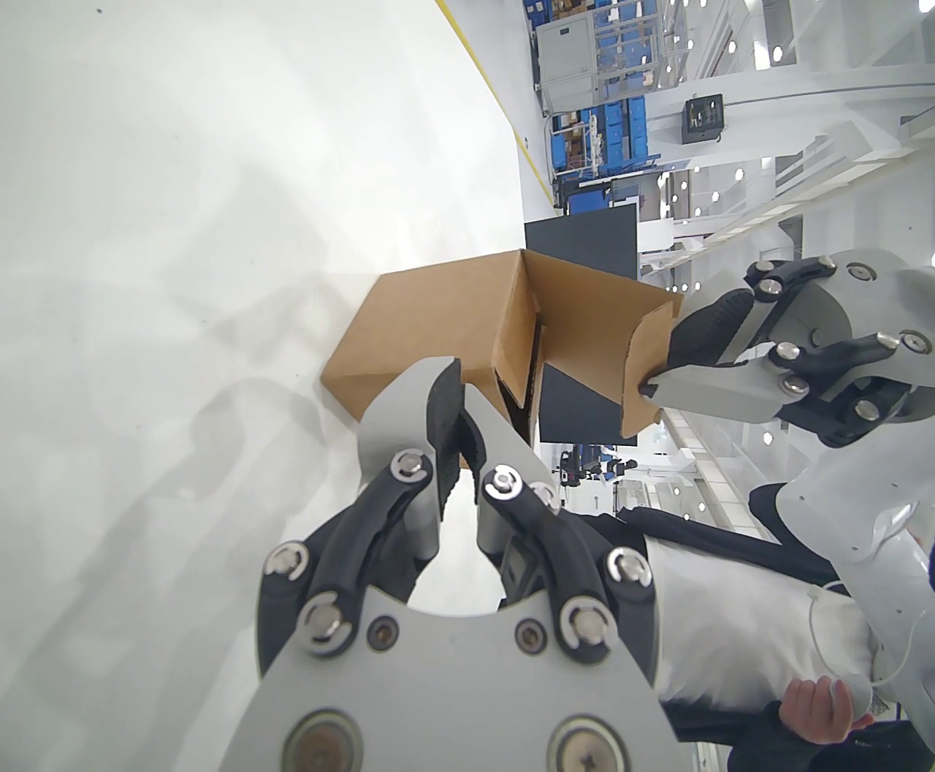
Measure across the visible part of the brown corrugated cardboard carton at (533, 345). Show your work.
True span ≈ 14.7 cm
Edges: (351, 323), (664, 362)
Span in the image = √((664 − 351)² + (362 − 323)²) = 315 px
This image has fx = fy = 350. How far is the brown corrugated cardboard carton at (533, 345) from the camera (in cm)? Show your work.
Depth = focal length × true span / span in the image = 350 × 14.7 / 315 = 16.3 cm
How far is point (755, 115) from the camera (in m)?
4.741
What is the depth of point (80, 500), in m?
0.081
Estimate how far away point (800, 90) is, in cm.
439.1
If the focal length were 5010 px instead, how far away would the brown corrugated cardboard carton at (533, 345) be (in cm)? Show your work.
Depth = focal length × true span / span in the image = 5010 × 14.7 / 315 = 233.8 cm
